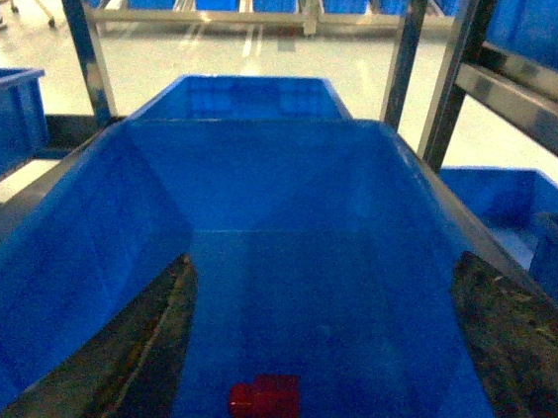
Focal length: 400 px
Seen from the hand camera, aiming at the red block calls for a shift down.
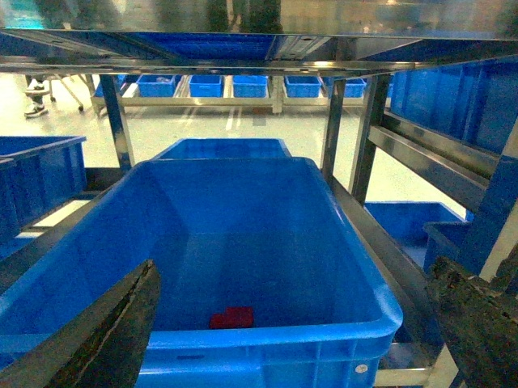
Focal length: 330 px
Seen from the hand camera, aiming at the red block calls for a shift down.
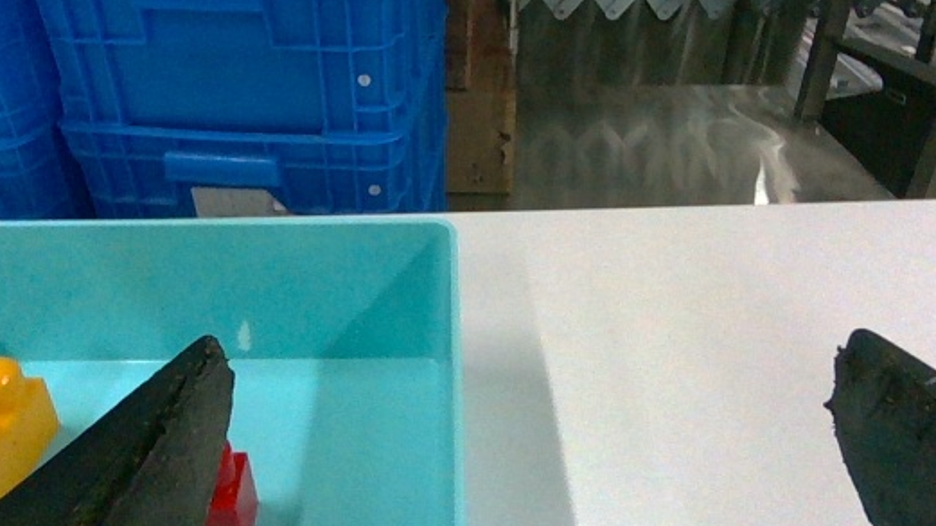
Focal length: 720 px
Seen from the hand camera, aiming at the red block calls for a shift down.
